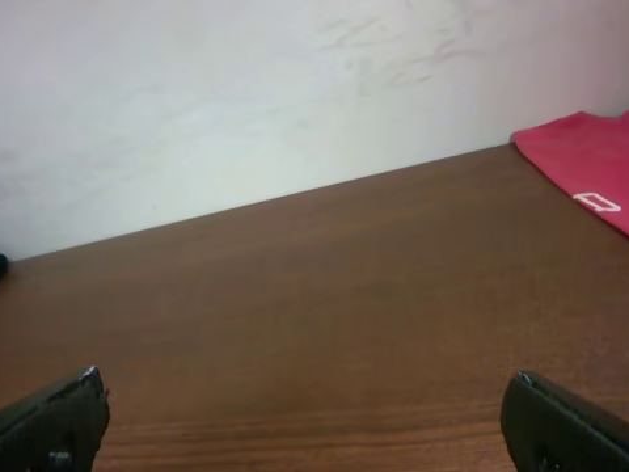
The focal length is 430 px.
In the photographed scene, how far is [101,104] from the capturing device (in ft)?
1.933

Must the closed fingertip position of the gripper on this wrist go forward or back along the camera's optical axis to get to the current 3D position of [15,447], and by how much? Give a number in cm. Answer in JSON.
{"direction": "back", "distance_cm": 3.1}

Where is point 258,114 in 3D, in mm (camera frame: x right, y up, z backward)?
(-77, 167, -585)

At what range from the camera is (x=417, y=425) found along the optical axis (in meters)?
0.268

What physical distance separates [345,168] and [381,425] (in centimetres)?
40.7

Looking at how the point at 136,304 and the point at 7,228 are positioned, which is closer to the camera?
the point at 136,304

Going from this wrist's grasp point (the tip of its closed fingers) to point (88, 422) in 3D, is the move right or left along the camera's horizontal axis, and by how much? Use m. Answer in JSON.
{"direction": "left", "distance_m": 0.044}

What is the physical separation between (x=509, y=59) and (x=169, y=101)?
0.447m

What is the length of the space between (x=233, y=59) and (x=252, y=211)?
0.683ft

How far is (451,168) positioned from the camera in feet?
1.855

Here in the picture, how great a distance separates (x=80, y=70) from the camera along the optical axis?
22.32 inches

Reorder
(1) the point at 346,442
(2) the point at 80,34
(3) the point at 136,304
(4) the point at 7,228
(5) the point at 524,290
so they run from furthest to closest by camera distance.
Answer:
1. (4) the point at 7,228
2. (2) the point at 80,34
3. (3) the point at 136,304
4. (5) the point at 524,290
5. (1) the point at 346,442

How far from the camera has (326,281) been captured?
427mm

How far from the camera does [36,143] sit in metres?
0.623

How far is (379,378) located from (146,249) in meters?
0.430

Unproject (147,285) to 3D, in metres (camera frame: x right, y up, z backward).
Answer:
(-0.207, -0.061, -0.521)

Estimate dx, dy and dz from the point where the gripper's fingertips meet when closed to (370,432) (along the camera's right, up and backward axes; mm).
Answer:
(38, -91, -178)

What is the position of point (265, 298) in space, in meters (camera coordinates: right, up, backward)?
(-0.050, -0.063, -0.431)

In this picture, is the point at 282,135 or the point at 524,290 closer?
the point at 524,290

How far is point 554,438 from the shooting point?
3.06 inches

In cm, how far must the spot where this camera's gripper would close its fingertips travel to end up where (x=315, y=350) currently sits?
26.0

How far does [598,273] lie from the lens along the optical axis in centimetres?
33.7

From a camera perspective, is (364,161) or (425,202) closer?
(425,202)

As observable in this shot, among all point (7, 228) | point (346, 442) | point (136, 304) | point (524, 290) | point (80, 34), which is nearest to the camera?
point (346, 442)

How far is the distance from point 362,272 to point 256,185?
27.8 cm

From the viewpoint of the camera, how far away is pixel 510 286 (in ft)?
1.148

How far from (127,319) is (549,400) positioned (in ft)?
1.533
